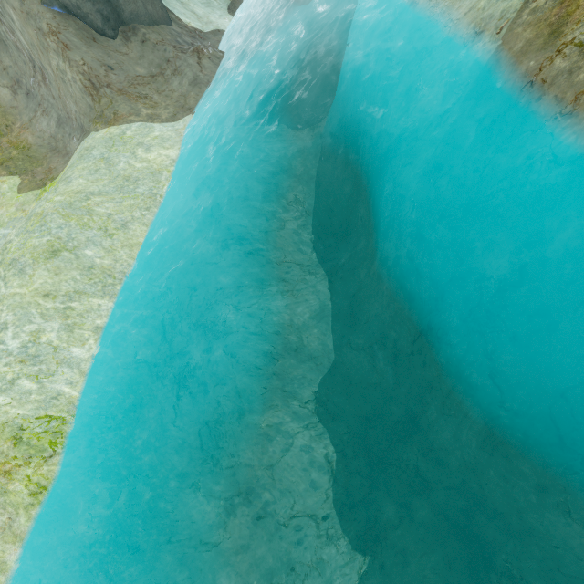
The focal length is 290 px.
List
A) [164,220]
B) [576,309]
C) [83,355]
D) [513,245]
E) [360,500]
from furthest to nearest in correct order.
[164,220], [83,355], [360,500], [513,245], [576,309]

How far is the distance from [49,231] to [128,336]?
22.4 ft

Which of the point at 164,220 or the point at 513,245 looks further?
the point at 164,220

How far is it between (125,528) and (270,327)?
8643 millimetres

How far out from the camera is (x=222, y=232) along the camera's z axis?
15039 millimetres

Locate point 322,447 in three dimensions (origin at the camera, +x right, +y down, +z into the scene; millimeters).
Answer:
(1273, 6477, 12156)

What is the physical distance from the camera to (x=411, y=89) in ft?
30.3

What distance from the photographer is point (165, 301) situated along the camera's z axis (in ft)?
45.8

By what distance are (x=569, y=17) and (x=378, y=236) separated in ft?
22.1

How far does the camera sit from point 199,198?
52.6 feet

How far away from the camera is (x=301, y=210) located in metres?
17.1

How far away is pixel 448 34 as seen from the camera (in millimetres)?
8289

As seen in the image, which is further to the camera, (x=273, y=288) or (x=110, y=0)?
(x=110, y=0)

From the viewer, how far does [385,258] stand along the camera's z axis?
34.8 feet

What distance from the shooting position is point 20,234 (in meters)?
14.6

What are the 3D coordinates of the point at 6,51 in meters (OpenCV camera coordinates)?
(-22.45, -18.93, 22.98)

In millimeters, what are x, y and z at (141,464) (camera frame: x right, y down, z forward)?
(-5651, 6475, 10992)

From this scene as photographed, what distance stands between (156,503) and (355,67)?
19.4 metres

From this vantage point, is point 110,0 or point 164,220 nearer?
point 164,220

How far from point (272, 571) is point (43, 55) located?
105ft

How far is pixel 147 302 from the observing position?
1398cm

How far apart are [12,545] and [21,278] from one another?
33.6ft

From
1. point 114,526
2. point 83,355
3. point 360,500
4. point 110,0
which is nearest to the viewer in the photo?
point 114,526
